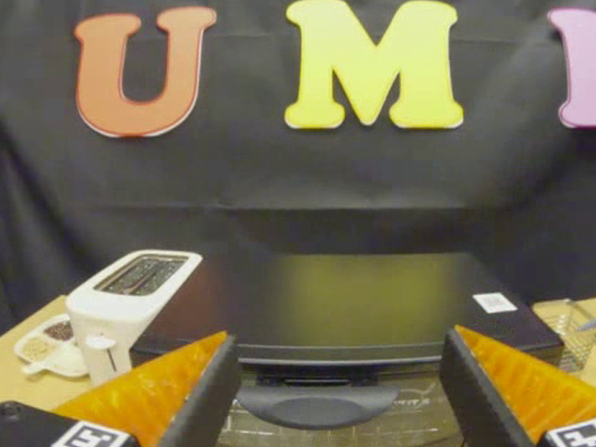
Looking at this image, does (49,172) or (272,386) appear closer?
(272,386)

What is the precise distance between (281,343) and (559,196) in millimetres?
720

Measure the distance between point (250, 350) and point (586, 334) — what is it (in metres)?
0.434

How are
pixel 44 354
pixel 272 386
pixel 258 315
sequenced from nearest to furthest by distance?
pixel 272 386
pixel 258 315
pixel 44 354

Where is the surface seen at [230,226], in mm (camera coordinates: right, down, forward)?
(-134, 7, 807)

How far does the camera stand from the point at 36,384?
1.441 ft

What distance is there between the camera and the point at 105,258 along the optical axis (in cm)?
83.2

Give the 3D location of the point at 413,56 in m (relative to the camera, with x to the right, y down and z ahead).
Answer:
(0.222, -0.371, 0.722)

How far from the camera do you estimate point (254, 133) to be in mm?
773

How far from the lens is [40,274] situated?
0.848 m

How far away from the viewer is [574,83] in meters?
0.669

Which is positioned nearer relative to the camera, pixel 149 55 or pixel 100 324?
pixel 100 324

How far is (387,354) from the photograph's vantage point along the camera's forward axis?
278 millimetres

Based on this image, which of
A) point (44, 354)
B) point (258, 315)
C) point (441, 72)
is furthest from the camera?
point (441, 72)

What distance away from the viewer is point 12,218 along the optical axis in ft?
2.695

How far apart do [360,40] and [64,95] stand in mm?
658

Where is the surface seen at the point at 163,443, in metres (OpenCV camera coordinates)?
(-0.034, 0.062, 0.082)

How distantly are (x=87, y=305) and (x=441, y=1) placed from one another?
864 millimetres

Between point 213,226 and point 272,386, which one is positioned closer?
point 272,386

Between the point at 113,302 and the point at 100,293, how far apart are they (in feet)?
0.101

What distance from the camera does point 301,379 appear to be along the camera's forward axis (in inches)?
10.69

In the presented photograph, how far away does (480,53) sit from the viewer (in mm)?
704

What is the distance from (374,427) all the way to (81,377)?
409 mm
